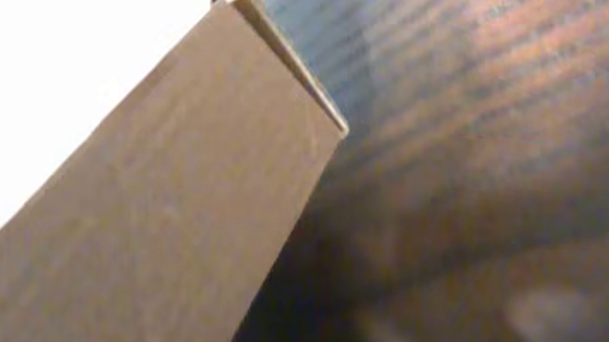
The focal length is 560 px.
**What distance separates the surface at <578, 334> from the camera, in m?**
0.093 meters.

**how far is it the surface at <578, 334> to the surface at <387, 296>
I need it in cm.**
4.3 centimeters.

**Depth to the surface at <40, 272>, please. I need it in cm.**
7.0 centimeters.

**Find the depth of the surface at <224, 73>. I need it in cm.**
9.5 centimeters.

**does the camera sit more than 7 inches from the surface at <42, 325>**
Nope.

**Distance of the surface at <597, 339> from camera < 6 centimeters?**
Nope.

